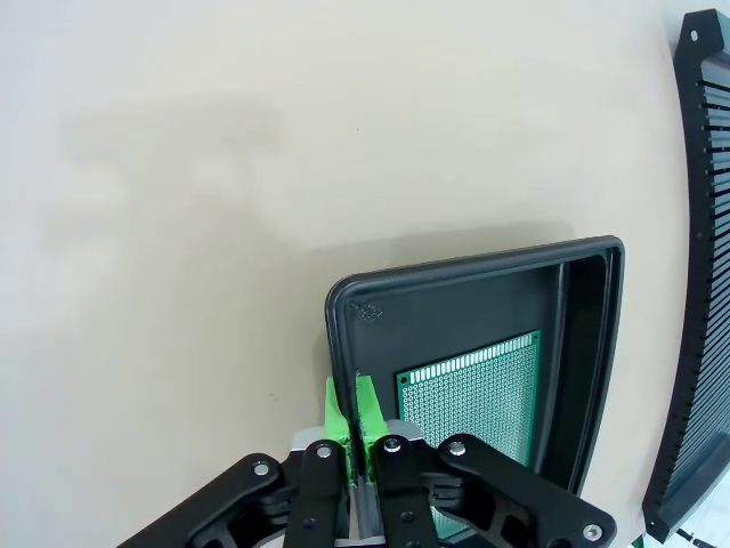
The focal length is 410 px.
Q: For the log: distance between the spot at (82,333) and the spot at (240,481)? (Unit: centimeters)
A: Around 8.0 cm.
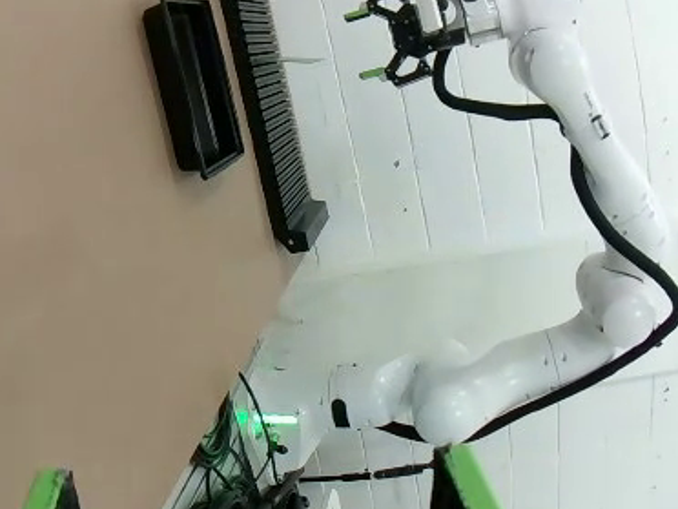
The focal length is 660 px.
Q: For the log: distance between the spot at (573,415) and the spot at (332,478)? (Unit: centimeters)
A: Around 90.6 cm.
